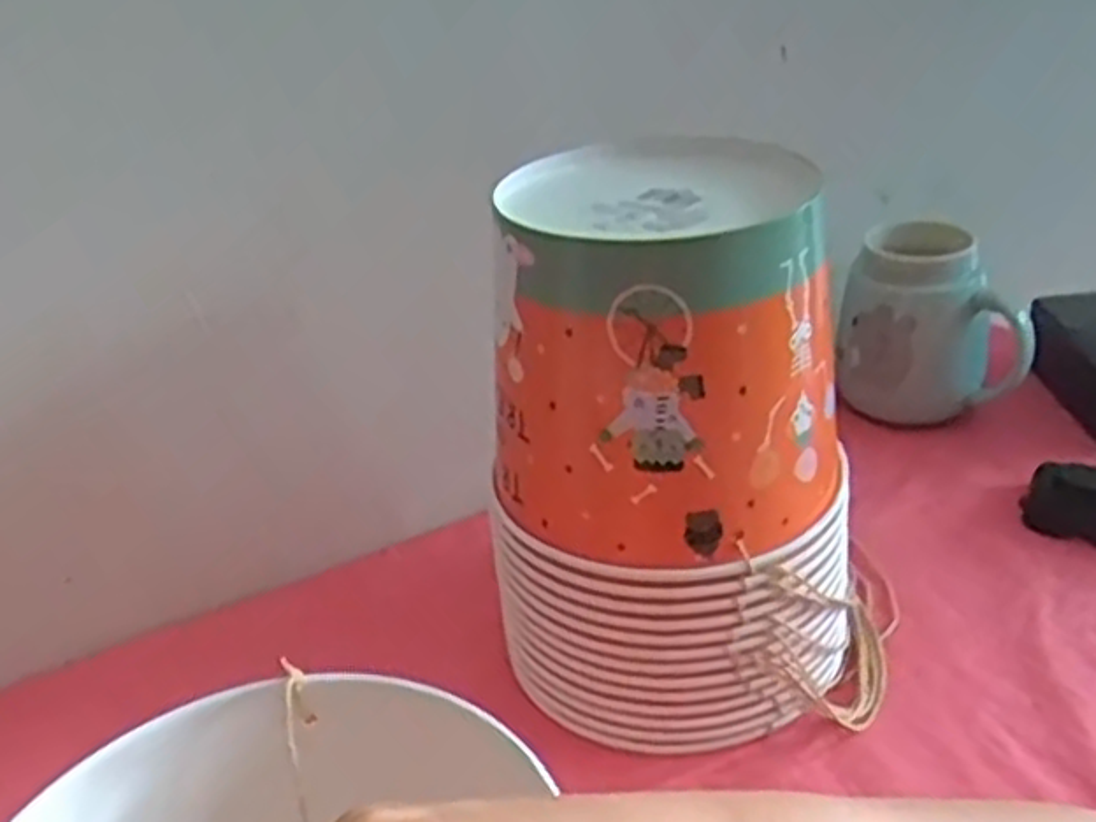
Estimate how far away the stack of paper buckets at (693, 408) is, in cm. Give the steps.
Opposite edges: (674, 136), (670, 752)
Physical size ≈ 26.8 cm
Size in pixels = √((674 − 670)² + (752 − 136)²) = 616 px
Focal length ≈ 1070 px
Depth = focal length × physical size ÷ size in pixels = 1070 × 26.8 ÷ 616 = 46.6 cm
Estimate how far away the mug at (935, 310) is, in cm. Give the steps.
Opposite edges: (931, 221), (931, 425)
Physical size ≈ 12.9 cm
Size in pixels = 425 − 221 = 204 px
Depth = focal length × physical size ÷ size in pixels = 1070 × 12.9 ÷ 204 = 67.7 cm
